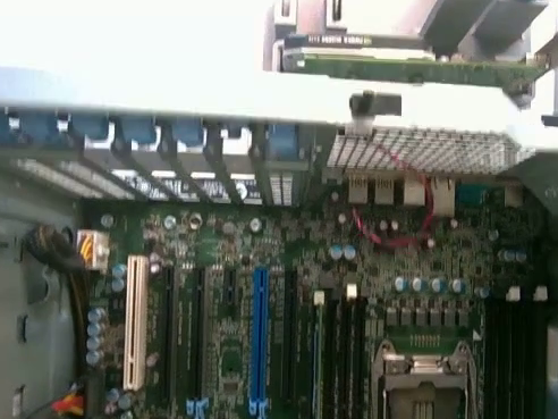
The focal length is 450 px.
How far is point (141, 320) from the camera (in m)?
0.295
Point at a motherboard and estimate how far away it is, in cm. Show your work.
Location: (252, 329)
Edge pixels: (92, 367), (482, 344)
Size in pixels = sqrt((482 - 92)^2 + (367 - 344)^2) = 391 px
Actual size ≈ 27.3 cm
Distance from the camera = focal length * actual size / size in pixels = 450 * 27.3 / 391 = 31.4 cm
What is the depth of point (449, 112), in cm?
17.1
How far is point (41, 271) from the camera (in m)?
0.256
